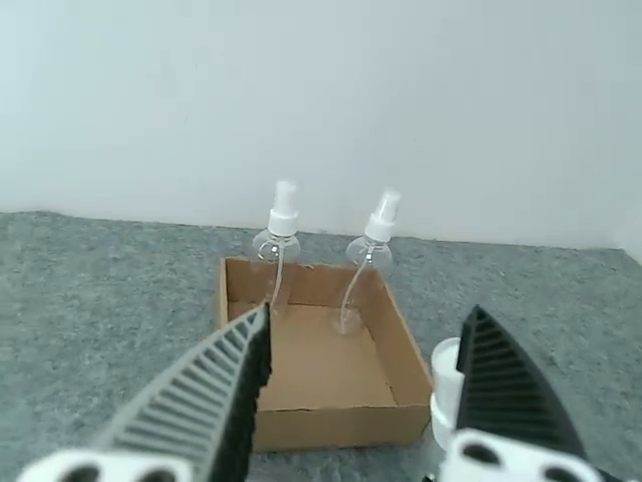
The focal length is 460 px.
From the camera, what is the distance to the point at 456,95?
568 mm

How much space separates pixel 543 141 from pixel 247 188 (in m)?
0.408

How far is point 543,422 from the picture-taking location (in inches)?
3.33

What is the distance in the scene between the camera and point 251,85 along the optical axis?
0.519 metres

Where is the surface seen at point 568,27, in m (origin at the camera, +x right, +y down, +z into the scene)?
(0.293, -0.242, 0.525)

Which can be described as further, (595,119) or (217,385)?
(595,119)

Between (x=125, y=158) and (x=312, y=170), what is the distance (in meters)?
0.230

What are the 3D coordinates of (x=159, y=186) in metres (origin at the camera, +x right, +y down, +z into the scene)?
(-0.194, -0.066, 0.578)

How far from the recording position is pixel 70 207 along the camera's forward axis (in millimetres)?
565

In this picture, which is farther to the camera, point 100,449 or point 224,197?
point 224,197

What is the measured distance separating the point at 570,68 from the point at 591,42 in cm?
3.5

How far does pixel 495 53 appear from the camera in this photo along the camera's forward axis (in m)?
0.537

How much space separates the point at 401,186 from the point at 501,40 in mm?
212

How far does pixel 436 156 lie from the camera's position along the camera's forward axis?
2.050 ft

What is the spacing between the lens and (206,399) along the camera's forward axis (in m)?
0.088

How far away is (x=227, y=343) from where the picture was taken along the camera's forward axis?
0.106 meters

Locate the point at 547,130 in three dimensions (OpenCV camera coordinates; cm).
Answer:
(31.4, -14.5, 61.8)

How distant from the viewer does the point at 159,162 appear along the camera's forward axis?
555mm

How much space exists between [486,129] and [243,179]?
32.7 centimetres

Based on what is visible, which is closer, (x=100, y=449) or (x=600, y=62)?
(x=100, y=449)

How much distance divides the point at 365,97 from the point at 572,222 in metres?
0.424
